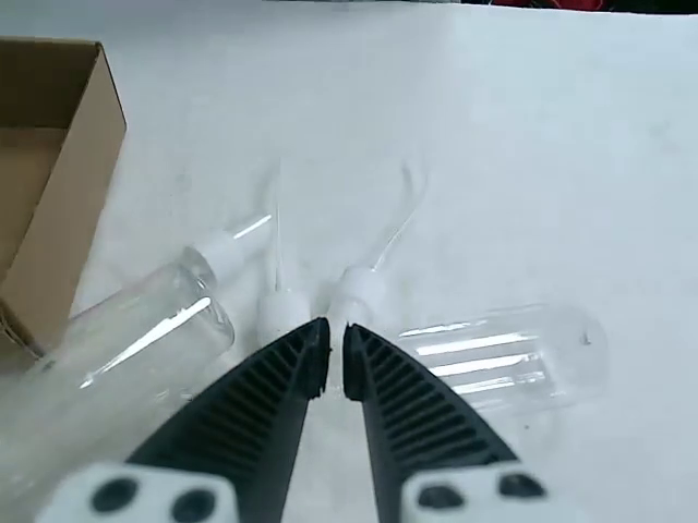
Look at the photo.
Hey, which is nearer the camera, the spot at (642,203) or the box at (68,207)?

The box at (68,207), it seems.

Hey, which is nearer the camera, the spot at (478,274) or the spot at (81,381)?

The spot at (81,381), it seems.

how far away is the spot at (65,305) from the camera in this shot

20.6cm or so.

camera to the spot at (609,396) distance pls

I'd estimate 22.3cm.

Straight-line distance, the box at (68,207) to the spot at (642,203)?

31.4cm or so.

